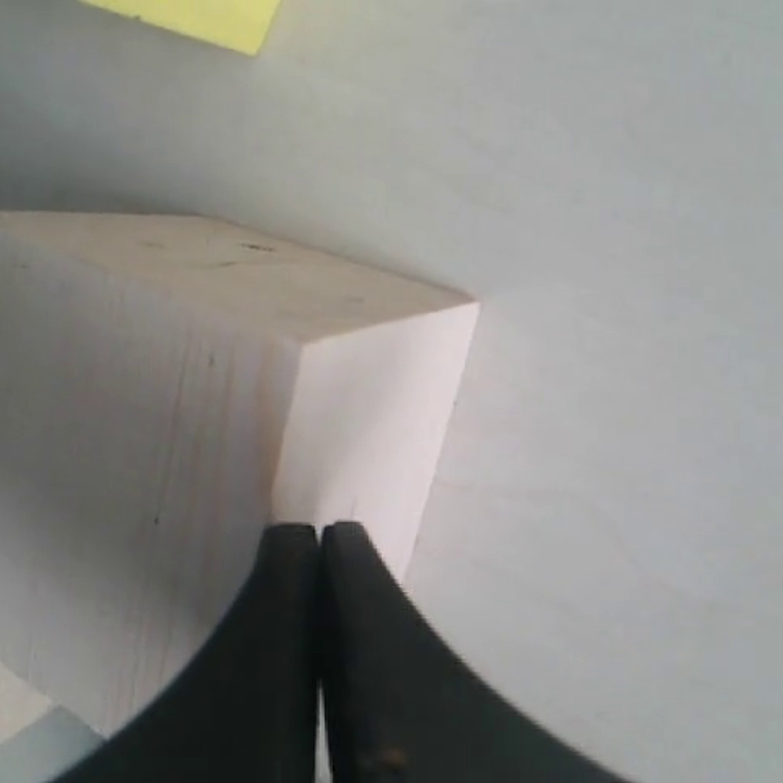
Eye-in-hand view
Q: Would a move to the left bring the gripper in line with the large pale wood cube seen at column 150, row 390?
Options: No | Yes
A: Yes
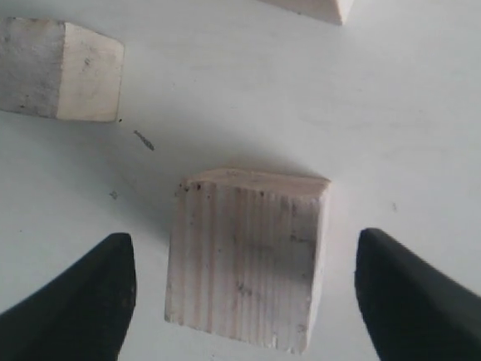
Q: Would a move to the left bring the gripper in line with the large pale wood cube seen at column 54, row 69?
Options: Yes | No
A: Yes
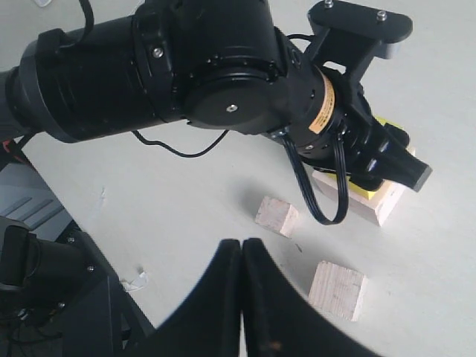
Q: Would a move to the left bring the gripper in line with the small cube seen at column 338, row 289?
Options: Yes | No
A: No
